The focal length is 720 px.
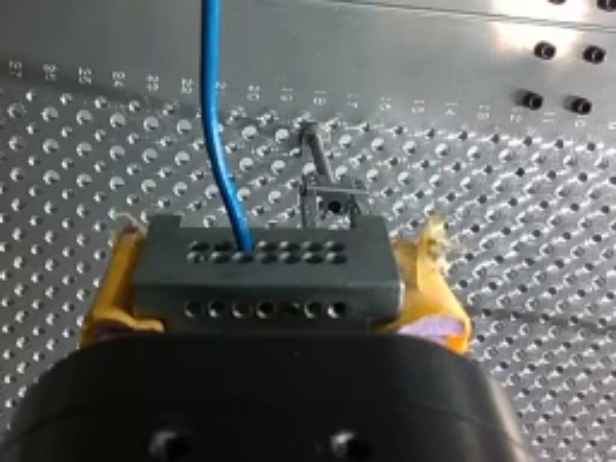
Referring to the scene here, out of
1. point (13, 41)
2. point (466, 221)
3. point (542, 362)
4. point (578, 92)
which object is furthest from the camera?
point (542, 362)

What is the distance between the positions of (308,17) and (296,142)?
7.6cm

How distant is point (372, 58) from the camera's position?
16.71 inches

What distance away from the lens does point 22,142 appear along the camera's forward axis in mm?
430

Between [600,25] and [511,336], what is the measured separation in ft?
0.69

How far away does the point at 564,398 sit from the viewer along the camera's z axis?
1.738 feet

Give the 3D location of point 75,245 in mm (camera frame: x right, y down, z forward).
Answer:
(-150, 9, 454)

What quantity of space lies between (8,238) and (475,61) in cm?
30.9

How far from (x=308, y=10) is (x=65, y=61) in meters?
0.14

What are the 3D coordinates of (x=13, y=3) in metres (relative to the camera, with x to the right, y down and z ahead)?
(-0.169, -0.131, 0.402)

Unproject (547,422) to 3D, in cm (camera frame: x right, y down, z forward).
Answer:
(17.3, 13.9, 53.8)

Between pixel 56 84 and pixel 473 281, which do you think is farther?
pixel 473 281

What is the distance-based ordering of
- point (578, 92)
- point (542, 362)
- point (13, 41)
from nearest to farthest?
point (13, 41) → point (578, 92) → point (542, 362)

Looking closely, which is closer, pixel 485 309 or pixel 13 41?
pixel 13 41

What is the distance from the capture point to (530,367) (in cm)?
52.1

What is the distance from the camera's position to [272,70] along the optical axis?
0.42 m

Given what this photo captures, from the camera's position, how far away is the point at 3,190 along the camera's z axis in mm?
438

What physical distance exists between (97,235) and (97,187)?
33 millimetres

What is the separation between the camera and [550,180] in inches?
18.22

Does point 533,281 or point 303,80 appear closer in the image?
point 303,80

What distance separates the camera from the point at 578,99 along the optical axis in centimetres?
44.4

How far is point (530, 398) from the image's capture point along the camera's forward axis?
530 millimetres

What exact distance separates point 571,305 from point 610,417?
102mm
